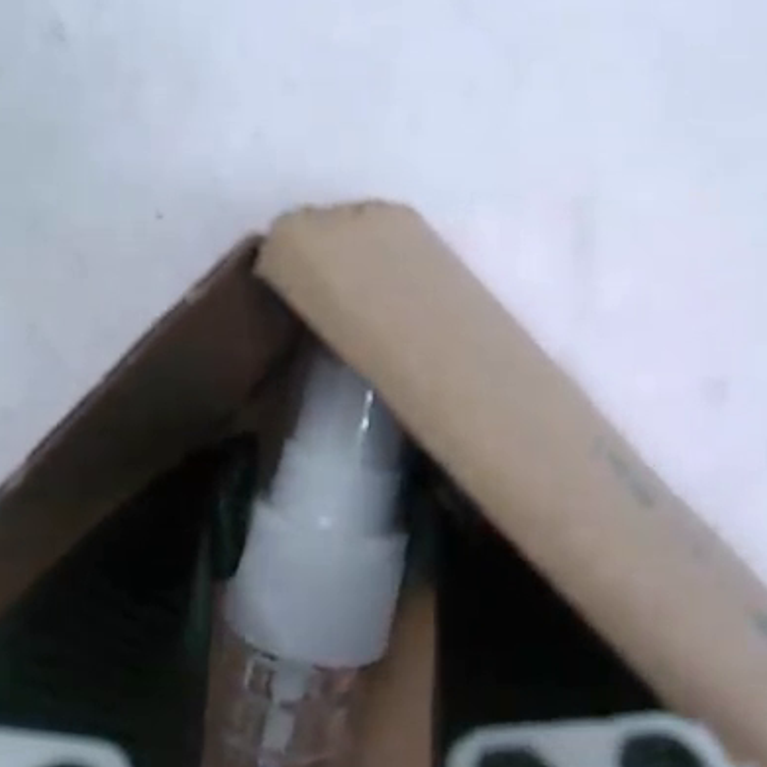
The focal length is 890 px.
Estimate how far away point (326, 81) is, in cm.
12.4
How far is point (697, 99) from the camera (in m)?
0.11
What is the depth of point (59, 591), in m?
0.10
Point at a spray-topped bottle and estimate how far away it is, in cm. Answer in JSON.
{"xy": [310, 597], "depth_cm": 12.2}
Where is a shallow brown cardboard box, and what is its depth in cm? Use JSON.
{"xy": [367, 275], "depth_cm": 10.2}
